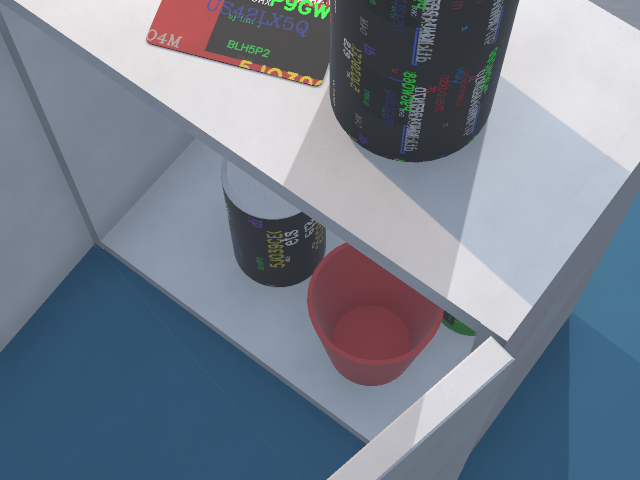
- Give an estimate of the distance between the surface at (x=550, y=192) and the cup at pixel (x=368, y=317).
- 31.3 centimeters.
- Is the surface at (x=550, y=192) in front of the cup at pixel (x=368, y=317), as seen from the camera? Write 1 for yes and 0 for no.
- 1
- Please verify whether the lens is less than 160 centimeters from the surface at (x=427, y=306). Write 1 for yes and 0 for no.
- 1
